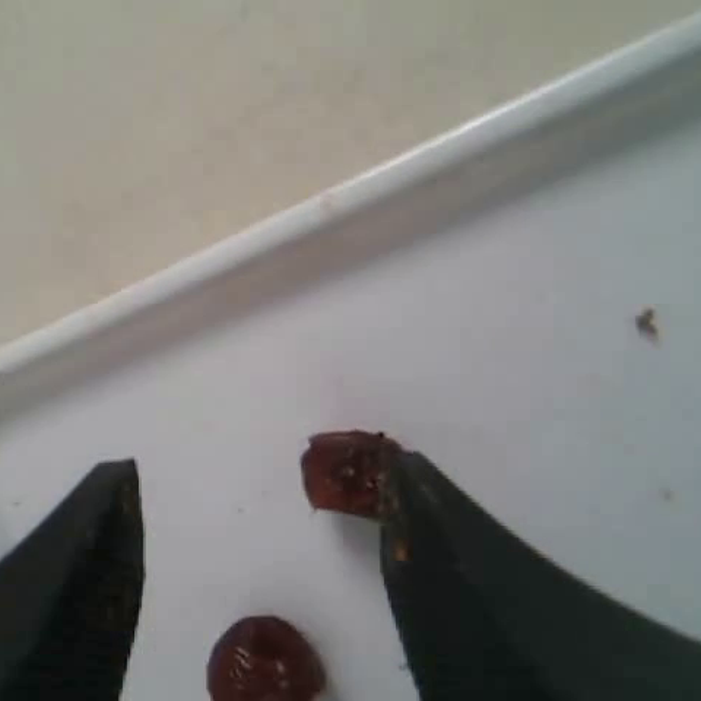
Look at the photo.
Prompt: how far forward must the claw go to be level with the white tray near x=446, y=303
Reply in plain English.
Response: Moving straight along its axis, the tool tip reaches the level of the white tray after 5.7 cm.

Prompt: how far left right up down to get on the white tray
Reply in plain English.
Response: To face the white tray head-on, the hand should translate 4.5 cm to the right and 1.6 cm up.

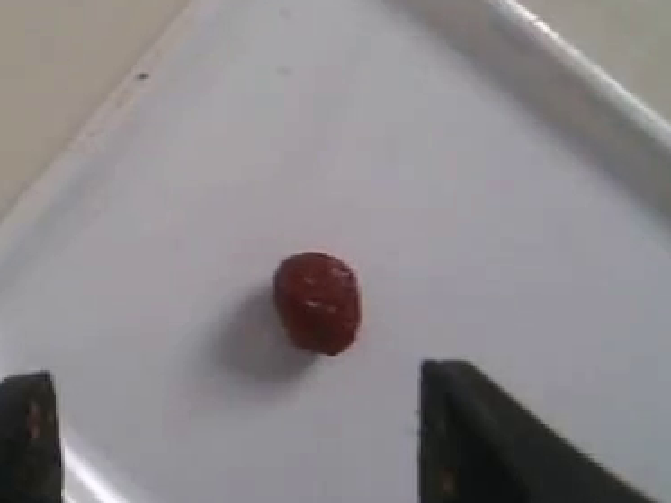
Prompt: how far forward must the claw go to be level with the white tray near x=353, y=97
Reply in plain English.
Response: Moving straight along its axis, the tool tip reaches the level of the white tray after 15.1 cm.

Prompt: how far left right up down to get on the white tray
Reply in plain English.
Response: To face the white tray head-on, the hand should translate 3.6 cm to the right and 0.8 cm up.

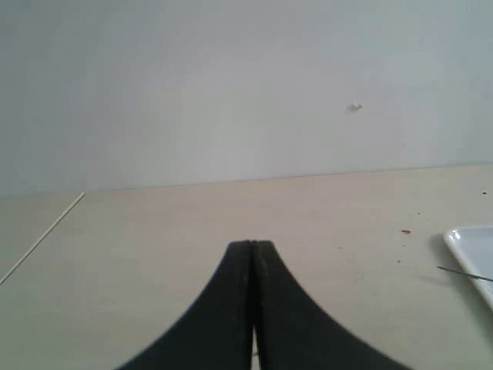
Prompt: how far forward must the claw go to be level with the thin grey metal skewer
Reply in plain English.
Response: Moving straight along its axis, the tool tip reaches the level of the thin grey metal skewer after 24.6 cm.

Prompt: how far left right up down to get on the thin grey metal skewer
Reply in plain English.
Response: To face the thin grey metal skewer head-on, the hand should translate 24.3 cm to the right and 18.3 cm down.

